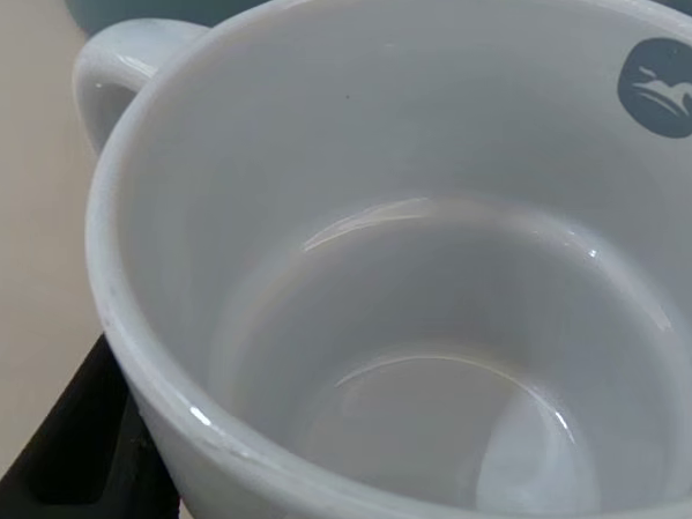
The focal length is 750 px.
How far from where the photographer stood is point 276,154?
0.115 m

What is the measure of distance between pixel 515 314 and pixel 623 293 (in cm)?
2.0

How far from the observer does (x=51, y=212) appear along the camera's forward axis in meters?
0.222

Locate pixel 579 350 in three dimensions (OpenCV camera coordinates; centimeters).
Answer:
(4.0, 1.6, 12.8)

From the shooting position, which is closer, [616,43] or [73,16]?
[616,43]

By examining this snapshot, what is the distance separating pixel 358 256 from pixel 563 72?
4.4 centimetres

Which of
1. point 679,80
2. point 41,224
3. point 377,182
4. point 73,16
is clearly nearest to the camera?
point 679,80

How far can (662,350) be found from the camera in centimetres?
11.6

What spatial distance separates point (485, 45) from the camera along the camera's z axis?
0.380 feet

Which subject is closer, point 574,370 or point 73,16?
point 574,370

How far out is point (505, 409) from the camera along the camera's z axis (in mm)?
133

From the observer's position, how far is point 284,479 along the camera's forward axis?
0.061 metres

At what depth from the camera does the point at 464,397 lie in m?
0.134

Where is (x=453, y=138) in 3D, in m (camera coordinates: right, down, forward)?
(0.018, -0.020, 0.125)

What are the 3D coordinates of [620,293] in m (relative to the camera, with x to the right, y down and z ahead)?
(0.045, 0.005, 0.122)

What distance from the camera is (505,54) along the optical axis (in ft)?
0.380

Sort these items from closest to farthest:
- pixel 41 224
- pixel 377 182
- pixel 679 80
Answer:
pixel 679 80 < pixel 377 182 < pixel 41 224

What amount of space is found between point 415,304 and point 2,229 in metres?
0.138

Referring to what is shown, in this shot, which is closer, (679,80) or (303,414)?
(679,80)

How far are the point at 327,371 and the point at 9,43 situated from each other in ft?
0.673

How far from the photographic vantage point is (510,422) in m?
0.131

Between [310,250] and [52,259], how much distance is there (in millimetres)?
111

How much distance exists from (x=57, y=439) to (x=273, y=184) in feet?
0.163
